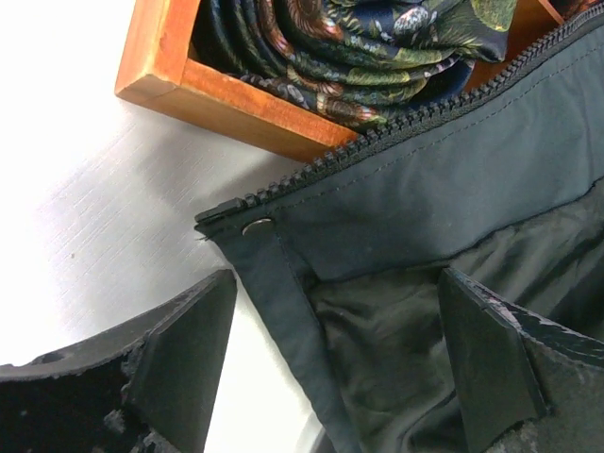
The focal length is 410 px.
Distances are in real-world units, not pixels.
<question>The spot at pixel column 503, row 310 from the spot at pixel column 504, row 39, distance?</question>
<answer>That's roughly 7.9 centimetres.</answer>
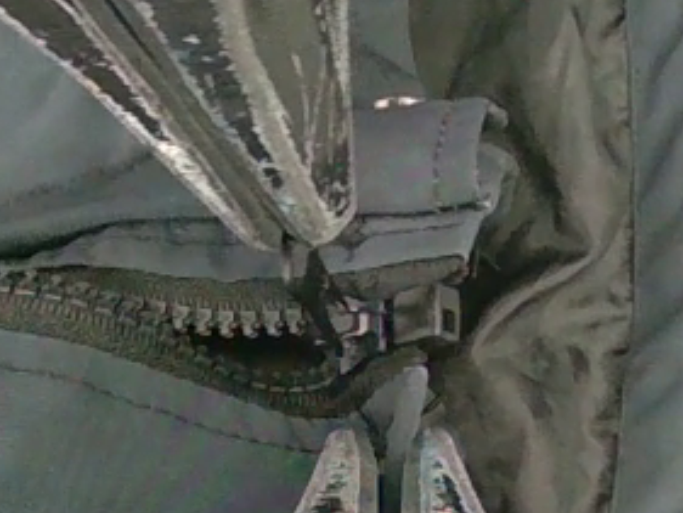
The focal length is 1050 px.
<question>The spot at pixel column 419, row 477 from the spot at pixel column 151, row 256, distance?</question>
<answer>That's roughly 6.3 centimetres.</answer>
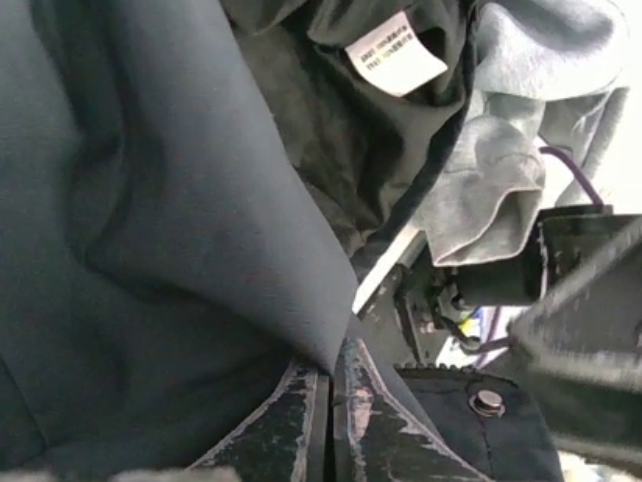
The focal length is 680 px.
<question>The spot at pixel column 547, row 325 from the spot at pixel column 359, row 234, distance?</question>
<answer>That's roughly 21.0 centimetres.</answer>
